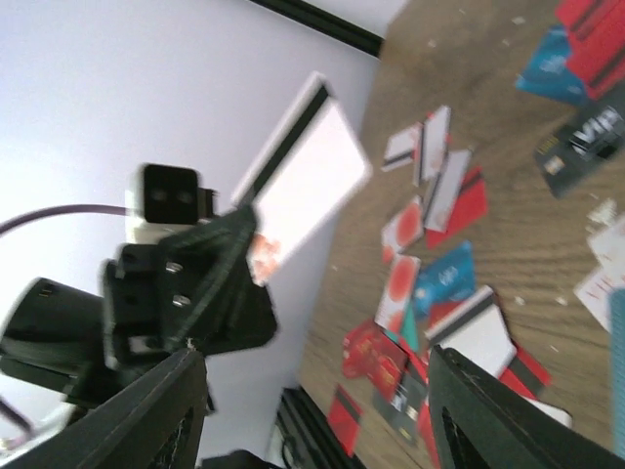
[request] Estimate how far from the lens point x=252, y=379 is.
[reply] 0.722 meters
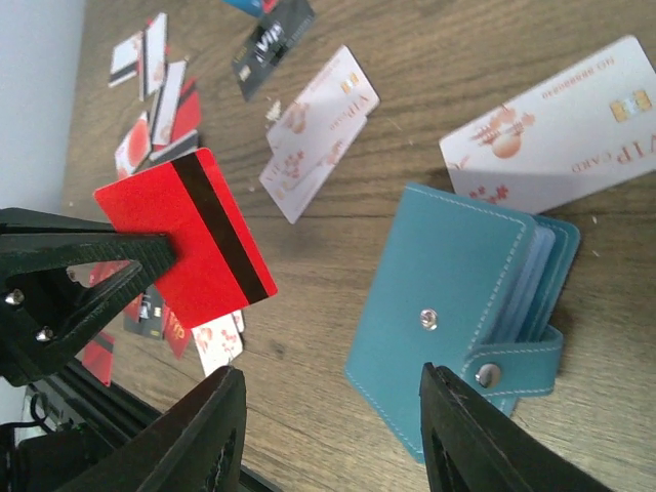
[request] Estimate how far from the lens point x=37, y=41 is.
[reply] 0.646 meters
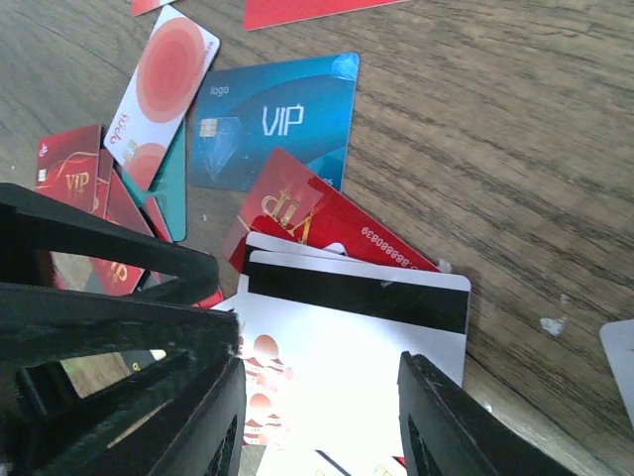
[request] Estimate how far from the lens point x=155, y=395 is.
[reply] 0.110 meters
